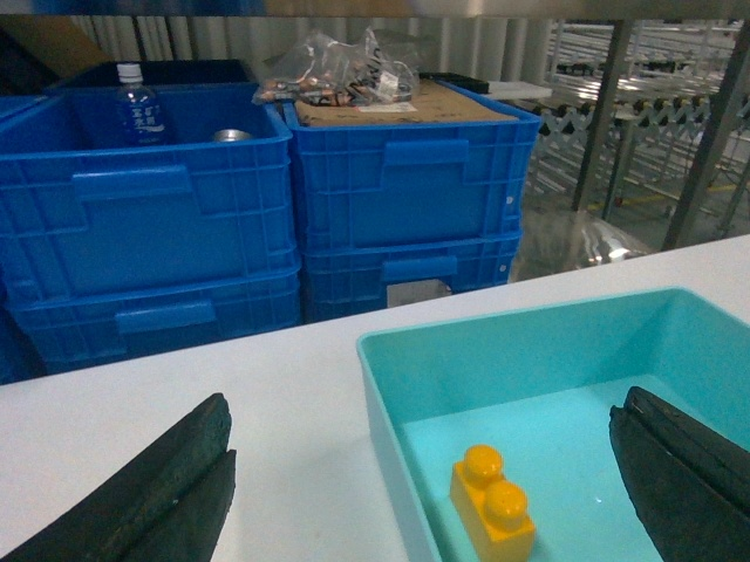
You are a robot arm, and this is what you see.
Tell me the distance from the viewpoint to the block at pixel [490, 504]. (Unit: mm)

about 286 mm

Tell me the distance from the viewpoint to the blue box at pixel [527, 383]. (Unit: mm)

about 436 mm

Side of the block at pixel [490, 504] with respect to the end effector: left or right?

right

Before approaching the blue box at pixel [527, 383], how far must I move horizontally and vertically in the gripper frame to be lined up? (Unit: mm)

right 124 mm, down 224 mm

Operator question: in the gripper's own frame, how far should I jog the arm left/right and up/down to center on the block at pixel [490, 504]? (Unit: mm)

right 55 mm, down 185 mm

